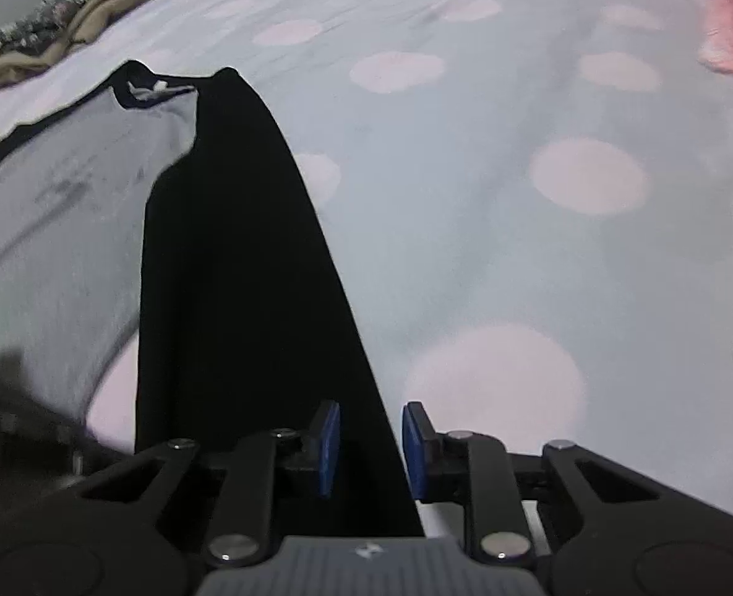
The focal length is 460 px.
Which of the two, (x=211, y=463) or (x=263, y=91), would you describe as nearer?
(x=211, y=463)

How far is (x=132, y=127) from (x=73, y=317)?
204mm

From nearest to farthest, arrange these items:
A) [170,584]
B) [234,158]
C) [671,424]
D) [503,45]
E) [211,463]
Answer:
[170,584] → [211,463] → [671,424] → [234,158] → [503,45]

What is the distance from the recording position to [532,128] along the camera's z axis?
277 millimetres

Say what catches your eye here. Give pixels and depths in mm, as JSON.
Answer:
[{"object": "dotted bed", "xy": [502, 102], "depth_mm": 298}]

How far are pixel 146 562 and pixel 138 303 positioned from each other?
0.713ft

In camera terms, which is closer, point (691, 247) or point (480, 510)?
point (480, 510)

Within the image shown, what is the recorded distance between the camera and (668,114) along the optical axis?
27.0 cm

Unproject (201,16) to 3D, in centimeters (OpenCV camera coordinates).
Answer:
(-22.7, -38.8, 52.7)

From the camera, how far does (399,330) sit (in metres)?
0.212

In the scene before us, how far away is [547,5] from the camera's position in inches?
15.36

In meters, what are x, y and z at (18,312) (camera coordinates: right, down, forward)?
(-0.244, 0.010, 0.259)

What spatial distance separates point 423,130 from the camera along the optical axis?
0.955 feet

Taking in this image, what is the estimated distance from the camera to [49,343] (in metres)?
0.238

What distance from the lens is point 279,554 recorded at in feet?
0.181

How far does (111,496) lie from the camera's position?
2.75 inches

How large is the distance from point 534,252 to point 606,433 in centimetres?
9.7

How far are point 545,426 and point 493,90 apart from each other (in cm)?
24.4
